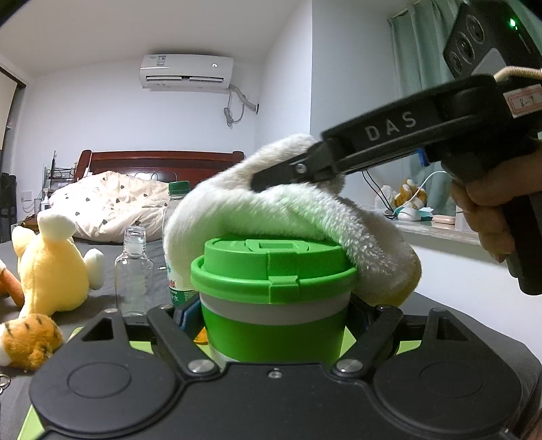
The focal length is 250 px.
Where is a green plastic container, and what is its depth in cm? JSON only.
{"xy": [275, 298], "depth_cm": 8.9}
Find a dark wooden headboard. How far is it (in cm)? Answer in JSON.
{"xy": [194, 167], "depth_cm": 192.1}
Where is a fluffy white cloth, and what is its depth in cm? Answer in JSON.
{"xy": [223, 205], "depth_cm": 12.6}
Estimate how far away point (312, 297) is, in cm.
9.2
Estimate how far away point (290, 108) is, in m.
1.274
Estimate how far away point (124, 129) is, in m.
1.745
